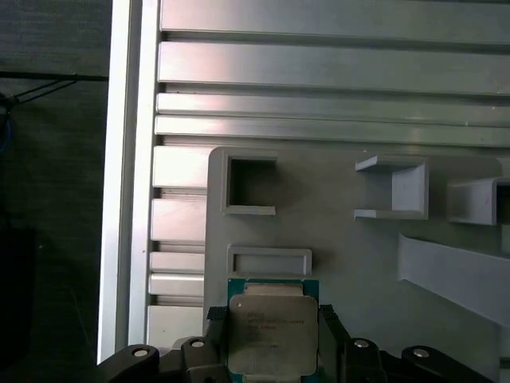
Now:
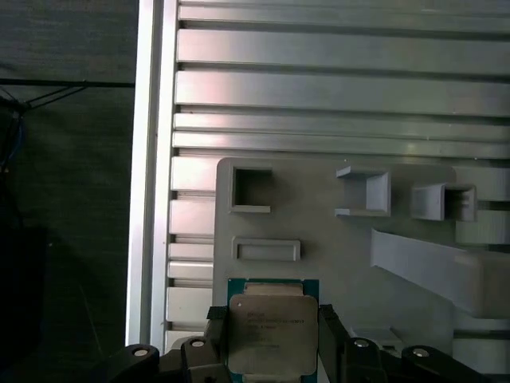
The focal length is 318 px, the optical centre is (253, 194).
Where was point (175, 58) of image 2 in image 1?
[159, 26]
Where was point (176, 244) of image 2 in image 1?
[159, 253]
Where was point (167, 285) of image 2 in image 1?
[148, 303]
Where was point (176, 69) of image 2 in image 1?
[159, 39]
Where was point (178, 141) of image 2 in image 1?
[162, 127]
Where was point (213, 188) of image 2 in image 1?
[204, 185]
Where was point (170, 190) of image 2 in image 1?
[152, 186]
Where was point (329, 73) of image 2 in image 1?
[345, 44]
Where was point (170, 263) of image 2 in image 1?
[151, 276]
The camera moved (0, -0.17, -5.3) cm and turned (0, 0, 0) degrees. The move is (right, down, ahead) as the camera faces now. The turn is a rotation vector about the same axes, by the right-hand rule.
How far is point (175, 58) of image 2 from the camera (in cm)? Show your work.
Match in image 1: (159, 26)
Lens distortion: small
Without the rotation = (159, 26) rotated by (0, 0, 0) degrees = (159, 26)
Parallax in y = 26 - 58 = -32 px
Pixels from centre = 26 - 194 = -168 px
Depth = (focal length * move down - pixels from centre * move ahead) / parallax = (318 * (-0.17) - (-168) * (-5.3)) / (-32) = (-54.06 - 890.4) / (-32) = -944.46 / (-32) = 29.5 cm
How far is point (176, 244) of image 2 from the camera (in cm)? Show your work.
Match in image 1: (159, 253)
Lens distortion: small
Without the rotation = (159, 253) rotated by (0, 0, 0) degrees = (159, 253)
Parallax in x = 159 - 176 = -17 px
Pixels from centre = 159 - 253 = -94 px
Depth = (focal length * move right - pixels from centre * move ahead) / parallax = (318 * 0 - (-94) * (-5.3)) / (-17) = (0 - 498.2) / (-17) = -498.2 / (-17) = 29.3 cm
